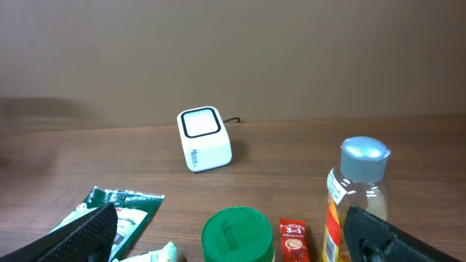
sideways offset of the pale green packet at pixel (136, 204) from fingertips: 15cm to the left
the pale green packet at pixel (136, 204) forward offset from the jaw tips along the gripper's pointing direction: 23cm
